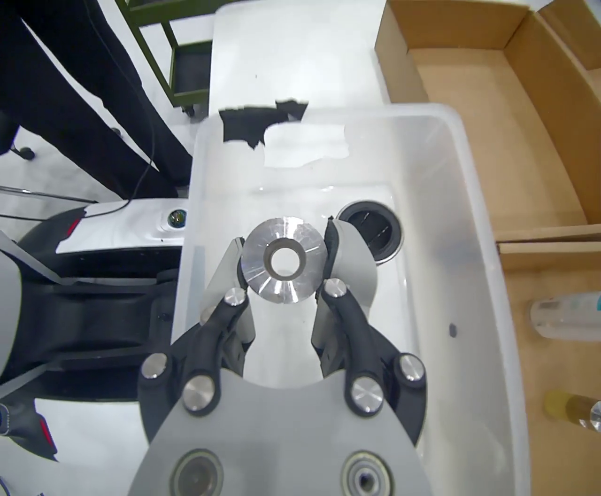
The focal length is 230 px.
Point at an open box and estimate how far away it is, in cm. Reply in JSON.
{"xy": [493, 108], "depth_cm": 26.8}
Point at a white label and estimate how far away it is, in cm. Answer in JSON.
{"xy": [305, 147], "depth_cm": 19.7}
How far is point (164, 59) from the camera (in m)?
1.204
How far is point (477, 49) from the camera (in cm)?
29.9
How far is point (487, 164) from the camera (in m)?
0.246
